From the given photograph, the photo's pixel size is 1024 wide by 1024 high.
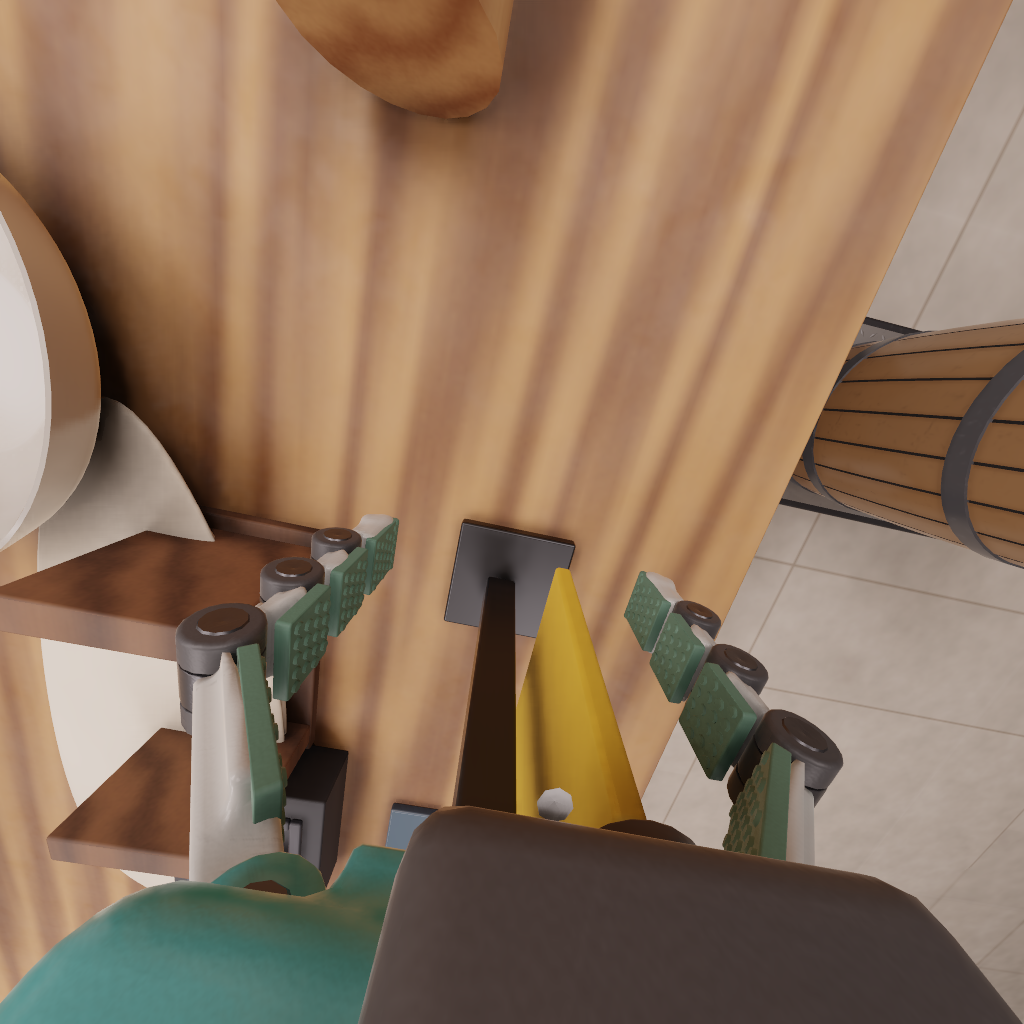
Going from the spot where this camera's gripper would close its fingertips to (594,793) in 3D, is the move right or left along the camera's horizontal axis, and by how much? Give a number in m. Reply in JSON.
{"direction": "right", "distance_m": 0.019}

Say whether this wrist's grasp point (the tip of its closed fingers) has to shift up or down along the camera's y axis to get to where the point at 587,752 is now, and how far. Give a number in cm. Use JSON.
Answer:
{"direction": "down", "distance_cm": 4.0}

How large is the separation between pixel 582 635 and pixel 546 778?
2.02 inches

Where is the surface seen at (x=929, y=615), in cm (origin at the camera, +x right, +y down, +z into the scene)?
(147.8, 36.6, 131.8)

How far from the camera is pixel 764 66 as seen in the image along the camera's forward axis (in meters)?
0.18

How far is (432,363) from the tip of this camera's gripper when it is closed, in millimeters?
150

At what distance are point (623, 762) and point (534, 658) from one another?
0.11 meters

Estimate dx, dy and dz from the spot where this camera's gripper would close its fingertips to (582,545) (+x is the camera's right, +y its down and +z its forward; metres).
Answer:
(0.049, -0.002, 0.118)

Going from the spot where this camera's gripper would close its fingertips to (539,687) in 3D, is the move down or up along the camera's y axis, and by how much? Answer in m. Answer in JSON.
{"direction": "down", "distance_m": 0.055}

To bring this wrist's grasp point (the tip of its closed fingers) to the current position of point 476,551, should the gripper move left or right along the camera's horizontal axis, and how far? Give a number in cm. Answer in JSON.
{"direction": "left", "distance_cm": 2.6}

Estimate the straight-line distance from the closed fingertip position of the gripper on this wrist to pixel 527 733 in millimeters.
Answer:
85

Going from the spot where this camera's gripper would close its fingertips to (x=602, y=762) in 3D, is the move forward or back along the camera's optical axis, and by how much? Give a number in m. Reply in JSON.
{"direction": "back", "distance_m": 0.055}

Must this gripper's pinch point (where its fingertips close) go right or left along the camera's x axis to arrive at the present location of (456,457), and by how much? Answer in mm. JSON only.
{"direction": "left", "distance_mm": 38}

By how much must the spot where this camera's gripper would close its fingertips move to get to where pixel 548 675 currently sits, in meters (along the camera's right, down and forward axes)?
(0.014, 0.045, 0.013)

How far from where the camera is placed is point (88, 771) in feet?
0.98

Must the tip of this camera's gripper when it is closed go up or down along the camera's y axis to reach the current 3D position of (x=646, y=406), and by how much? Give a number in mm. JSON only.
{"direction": "up", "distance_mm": 92}

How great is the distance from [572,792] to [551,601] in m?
0.09

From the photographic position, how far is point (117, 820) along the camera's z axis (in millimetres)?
223

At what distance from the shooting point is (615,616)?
0.929 feet

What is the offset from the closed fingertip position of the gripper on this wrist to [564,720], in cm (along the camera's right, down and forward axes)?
(1.6, 4.5, -2.1)
